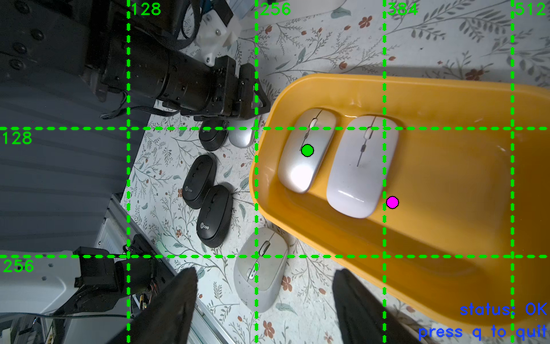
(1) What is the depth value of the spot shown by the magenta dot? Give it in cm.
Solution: 21.3 cm.
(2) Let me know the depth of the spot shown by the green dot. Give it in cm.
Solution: 24.9 cm.
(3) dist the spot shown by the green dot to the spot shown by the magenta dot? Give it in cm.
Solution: 11.0 cm.
